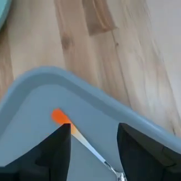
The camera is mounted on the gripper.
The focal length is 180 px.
If we only count the gripper's forward direction, how far is the spoon located at (85, 143) from the fingertips?
[A] 24.2 centimeters
[B] 11.1 centimeters
B
Up or down relative to the camera picture to get the arm pointing at the spoon located at (85, 143)?
[A] up
[B] down
B
